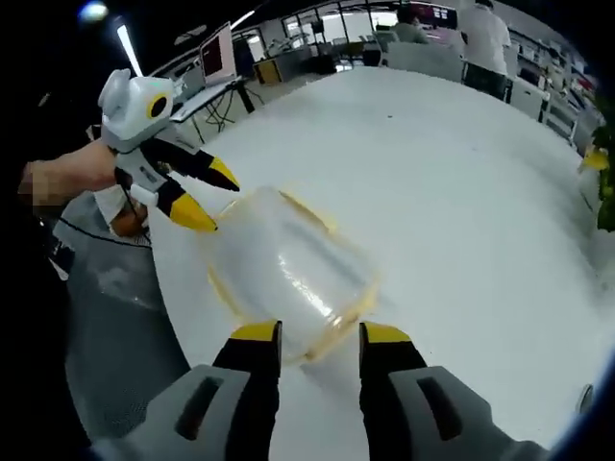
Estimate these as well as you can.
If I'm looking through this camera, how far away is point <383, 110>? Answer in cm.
~43.0 cm
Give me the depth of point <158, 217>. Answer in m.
~0.402 m
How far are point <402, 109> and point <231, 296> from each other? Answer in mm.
~554 mm
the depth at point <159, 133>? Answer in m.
~0.158 m
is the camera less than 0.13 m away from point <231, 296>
nope
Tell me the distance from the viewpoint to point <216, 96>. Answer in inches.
~20.3 in
